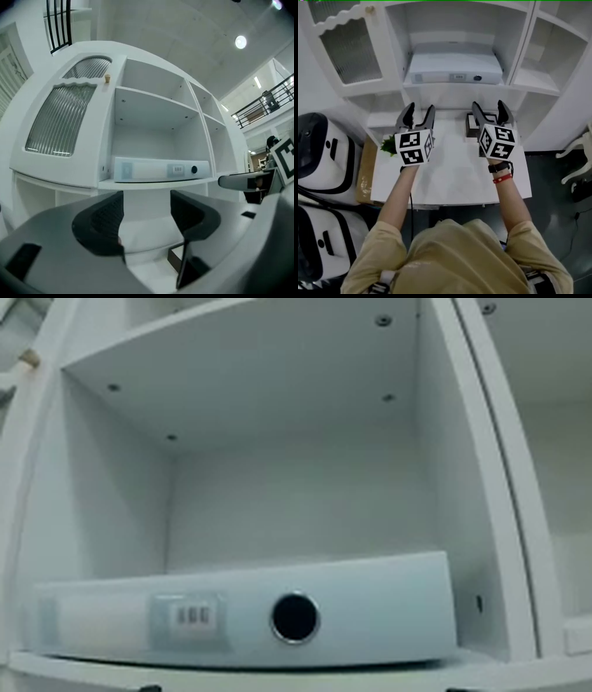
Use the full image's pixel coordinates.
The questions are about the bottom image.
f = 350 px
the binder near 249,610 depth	7.9 inches.
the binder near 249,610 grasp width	2.4 inches.
